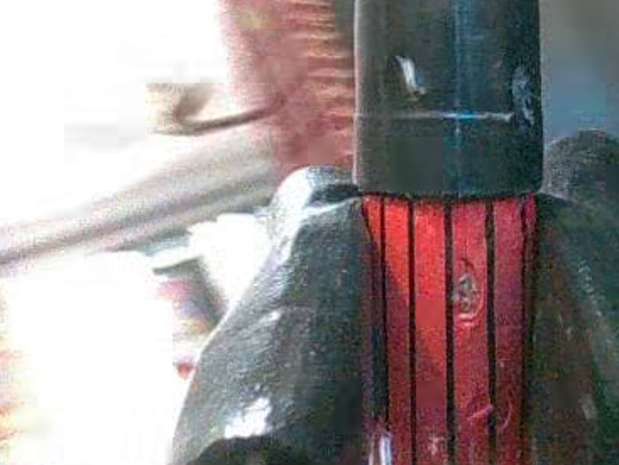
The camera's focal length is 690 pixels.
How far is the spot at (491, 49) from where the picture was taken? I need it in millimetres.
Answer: 72 mm
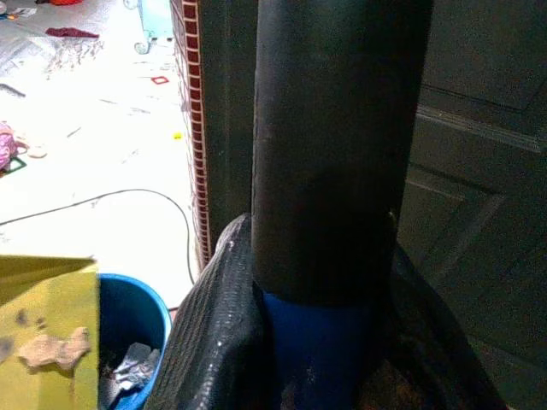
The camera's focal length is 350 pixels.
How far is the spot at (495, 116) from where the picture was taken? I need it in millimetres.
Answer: 421 mm
